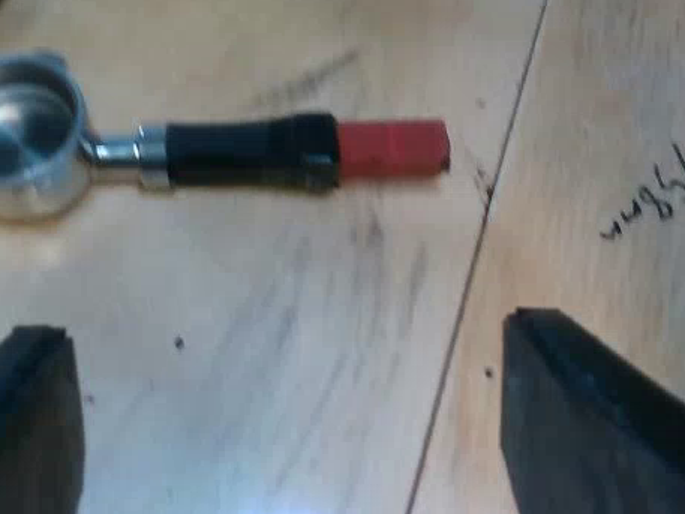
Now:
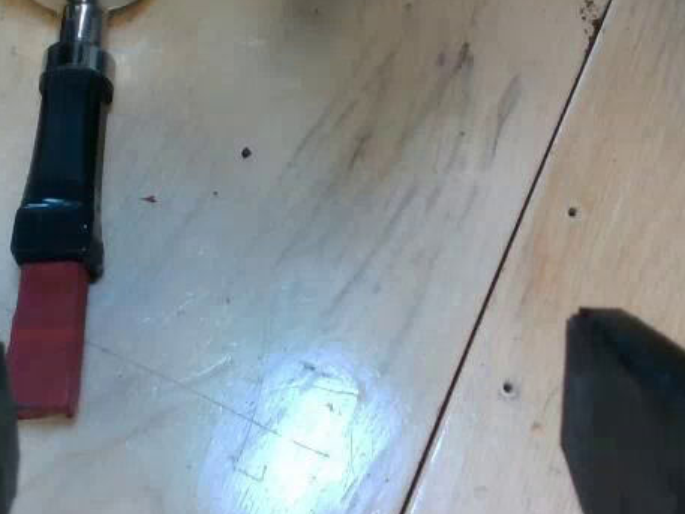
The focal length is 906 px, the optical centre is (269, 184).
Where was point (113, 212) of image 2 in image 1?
hidden
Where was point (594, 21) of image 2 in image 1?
[487, 189]
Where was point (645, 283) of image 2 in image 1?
hidden
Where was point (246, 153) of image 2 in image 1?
[179, 343]
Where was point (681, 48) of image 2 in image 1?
[568, 208]
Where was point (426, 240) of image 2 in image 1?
[356, 413]
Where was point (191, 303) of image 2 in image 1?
[134, 502]
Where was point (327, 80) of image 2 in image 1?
[250, 265]
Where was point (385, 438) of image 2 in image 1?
out of view
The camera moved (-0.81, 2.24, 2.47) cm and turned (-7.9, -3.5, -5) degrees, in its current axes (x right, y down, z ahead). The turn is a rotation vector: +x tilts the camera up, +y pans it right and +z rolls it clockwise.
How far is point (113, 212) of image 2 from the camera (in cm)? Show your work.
In image 1: hidden, so can't triangulate
Estimated depth ≈ 32.7 cm
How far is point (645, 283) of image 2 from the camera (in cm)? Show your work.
In image 1: hidden, so can't triangulate
Estimated depth ≈ 32.5 cm
